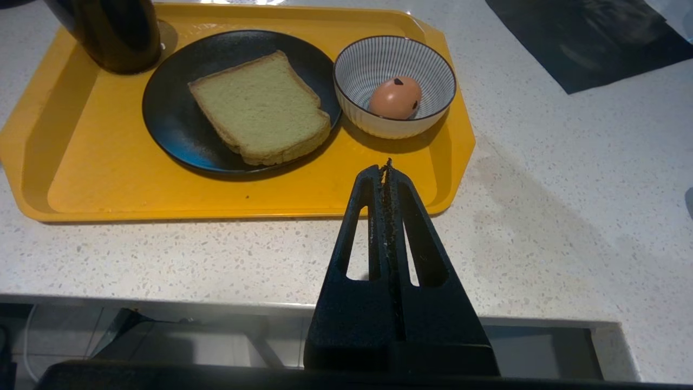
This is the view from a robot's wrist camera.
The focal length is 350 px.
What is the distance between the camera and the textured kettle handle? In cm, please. not in view
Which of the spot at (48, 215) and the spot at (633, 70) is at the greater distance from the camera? spot at (633, 70)
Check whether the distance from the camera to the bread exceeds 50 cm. nope
